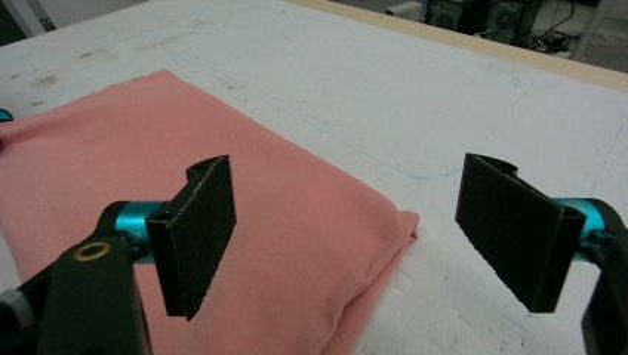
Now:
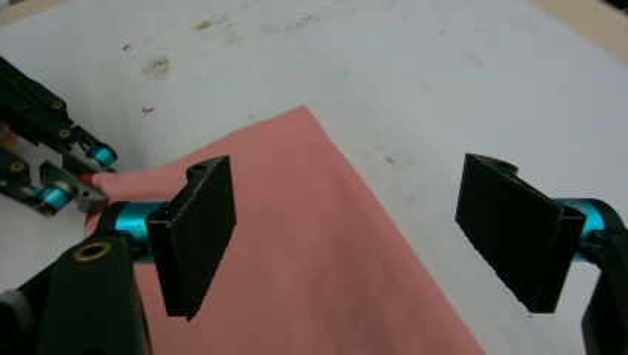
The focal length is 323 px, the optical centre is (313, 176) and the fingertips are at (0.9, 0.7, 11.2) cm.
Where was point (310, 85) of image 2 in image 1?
[172, 66]
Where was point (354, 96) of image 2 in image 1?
[204, 66]
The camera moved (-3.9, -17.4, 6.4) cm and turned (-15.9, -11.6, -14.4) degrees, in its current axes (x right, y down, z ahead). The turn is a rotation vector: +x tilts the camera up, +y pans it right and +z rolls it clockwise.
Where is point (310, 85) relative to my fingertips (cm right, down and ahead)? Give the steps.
In image 1: (172, 66)
Lens distortion: small
Without the rotation = (172, 66) rotated by (15.9, 11.6, 14.4) degrees = (274, -65)
Parallax in y = -65 - 85 = -150 px
Pixels from centre = -65 - 176 = -241 px
Depth = (focal length * move down - pixels from centre * move ahead) / parallax = (323 * (-17.4) - (-241) * 6.4) / (-150) = (-5620.2 - (-1542.4)) / (-150) = -4077.8 / (-150) = 27.2 cm
Right of the camera = (x - centre x) * depth / focal length = (310 - 313) * 27.2 / 323 = -0.3 cm
Down from the camera = (y - centre y) * depth / focal length = (85 - 176) * 27.2 / 323 = -7.7 cm
Offset = (right, down, depth) - fingertips = (-0.3, -7.7, 27.2) - (0.9, 0.7, 11.2) = (-1.2, -8.4, 16.0) cm
Between the fingers? no
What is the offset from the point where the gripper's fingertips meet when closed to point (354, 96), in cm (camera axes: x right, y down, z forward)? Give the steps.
In image 1: (204, 66)
Lens distortion: small
Without the rotation = (204, 66) rotated by (15.9, 11.6, 14.4) degrees = (307, -59)
Parallax in y = -59 - 96 = -155 px
Pixels from centre = -59 - 176 = -235 px
Depth = (focal length * move down - pixels from centre * move ahead) / parallax = (323 * (-17.4) - (-235) * 6.4) / (-155) = (-5620.2 - (-1504)) / (-155) = -4116.2 / (-155) = 26.6 cm
Right of the camera = (x - centre x) * depth / focal length = (354 - 313) * 26.6 / 323 = 3.4 cm
Down from the camera = (y - centre y) * depth / focal length = (96 - 176) * 26.6 / 323 = -6.6 cm
Offset = (right, down, depth) - fingertips = (3.4, -6.6, 26.6) - (0.9, 0.7, 11.2) = (2.5, -7.3, 15.4) cm
Between the fingers? no
